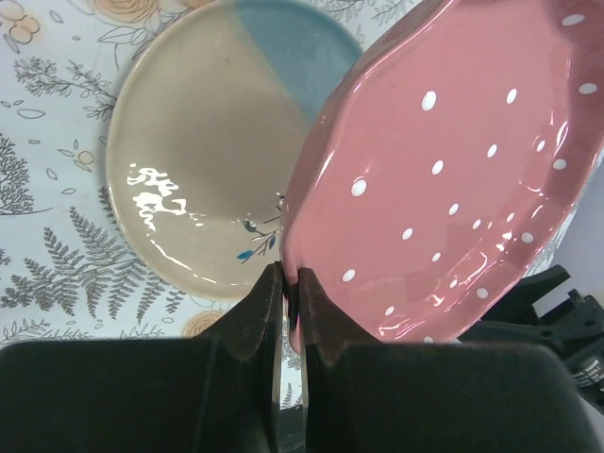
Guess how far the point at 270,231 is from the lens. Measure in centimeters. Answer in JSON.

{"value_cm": 28.3}

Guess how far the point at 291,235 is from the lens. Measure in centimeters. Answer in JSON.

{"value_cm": 11.9}

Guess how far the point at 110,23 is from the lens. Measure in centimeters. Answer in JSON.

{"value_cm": 18.7}

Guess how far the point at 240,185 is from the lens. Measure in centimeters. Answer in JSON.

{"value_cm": 26.0}

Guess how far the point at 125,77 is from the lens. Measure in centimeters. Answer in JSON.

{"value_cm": 20.0}

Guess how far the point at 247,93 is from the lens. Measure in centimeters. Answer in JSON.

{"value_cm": 24.0}

